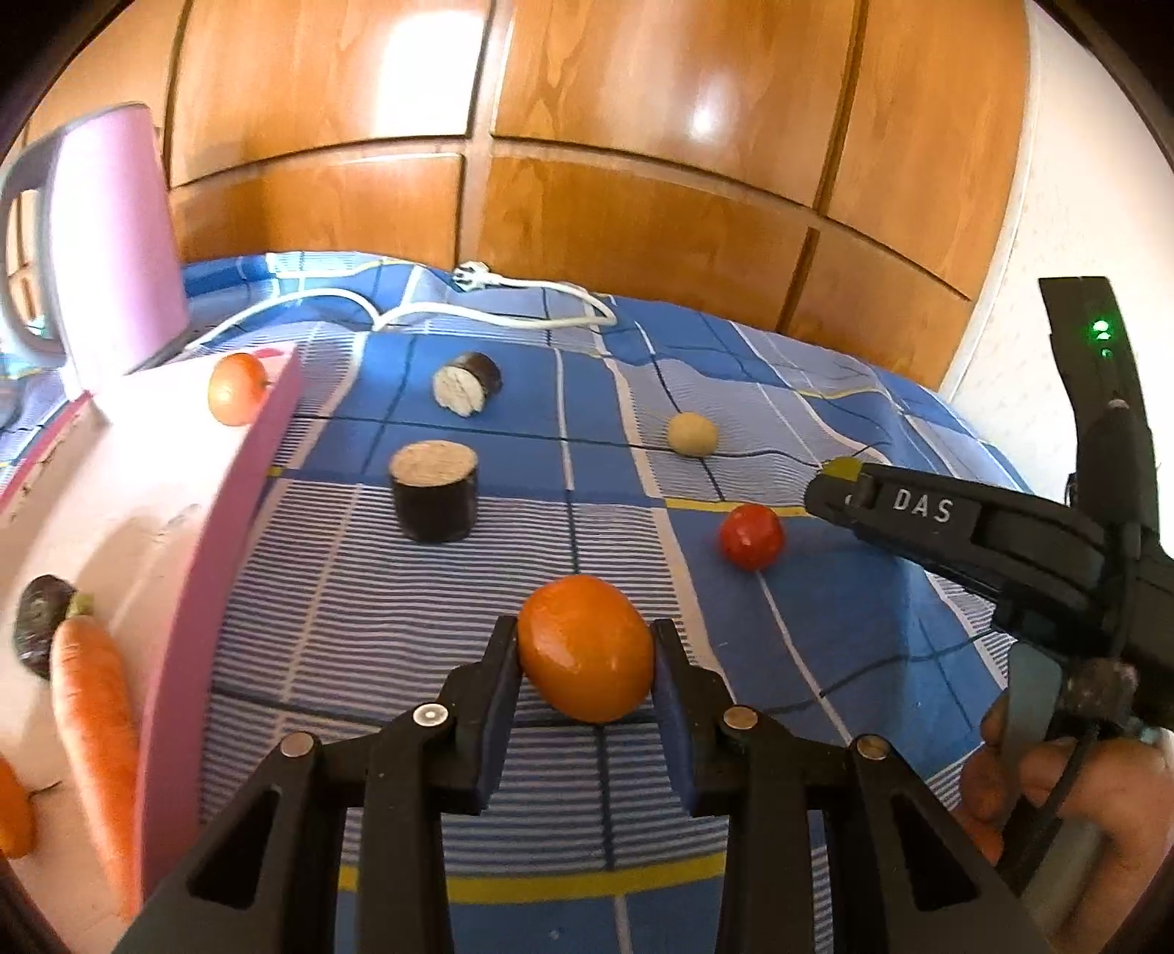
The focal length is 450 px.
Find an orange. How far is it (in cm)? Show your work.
Position in the image: (585, 643)
Edge pixels: (534, 684), (637, 613)
Size in pixels = √((637 − 534)² + (684 − 613)²) = 125 px
Real size ≈ 3.1 cm
Distance from the camera = focal length × real size ÷ size in pixels = 450 × 3.1 ÷ 125 = 11.2 cm
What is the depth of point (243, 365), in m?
0.170
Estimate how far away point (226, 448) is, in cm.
17.1
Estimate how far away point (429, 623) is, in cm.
13.7
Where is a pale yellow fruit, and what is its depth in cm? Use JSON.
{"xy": [690, 432], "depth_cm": 23.6}
